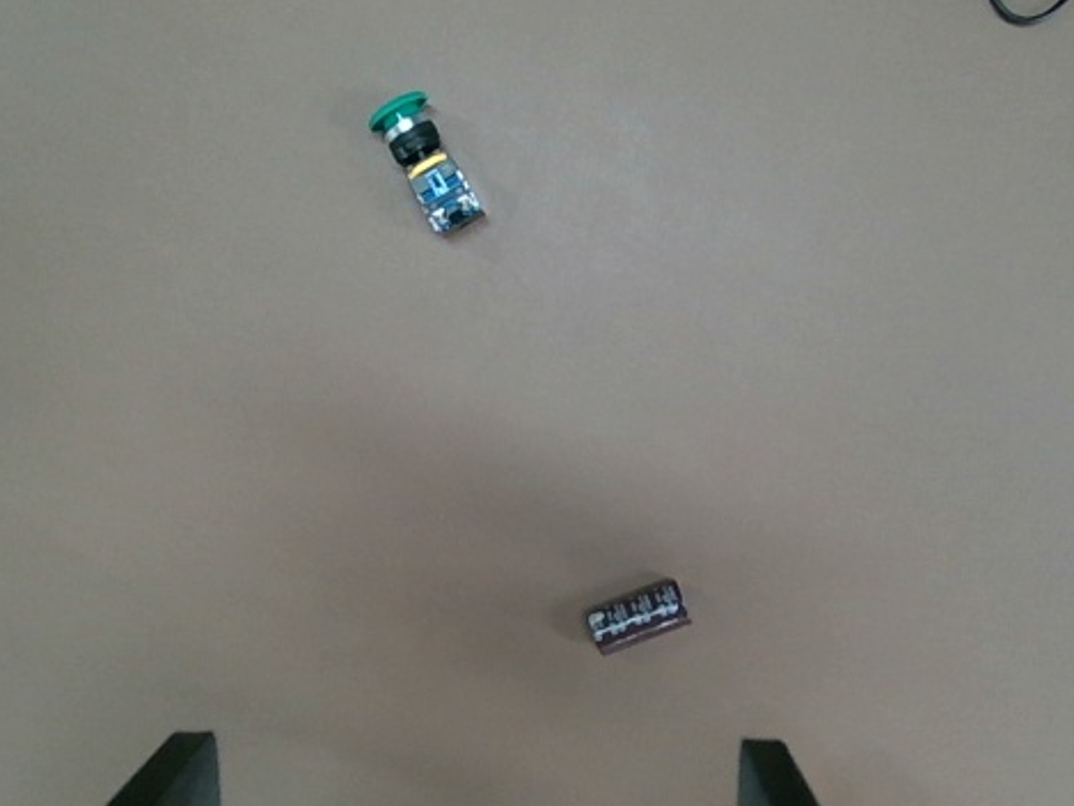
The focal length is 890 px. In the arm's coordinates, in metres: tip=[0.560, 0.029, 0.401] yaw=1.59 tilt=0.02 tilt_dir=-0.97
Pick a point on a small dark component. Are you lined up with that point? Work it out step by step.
Small dark component: pixel (644, 612)
Going straight down, the gripper lands at: (532, 452)
Gap right in the image: about 0.068 m
Gap up in the image: about -0.099 m
Image right, in the arm's axes = (cos(yaw), sin(yaw)) = (cos(1.59), sin(1.59)) = (-0.019, 1.000)
Image up, in the arm's axes = (-sin(yaw), cos(yaw)) = (-1.000, -0.019)
Move = gap right * image right + gap up * image up = 0.068 * (-0.019, 1.000) + (-0.099) * (-1.000, -0.019) = (0.098, 0.070) m
Goal = tip + move = (0.560, 0.029) + (0.098, 0.070) = (0.658, 0.099) m
Length of the move = sqrt(0.098^2 + 0.070^2) = 0.120 m
Lined up (within 0.02 m)? 0.120 >= 0.02, so no
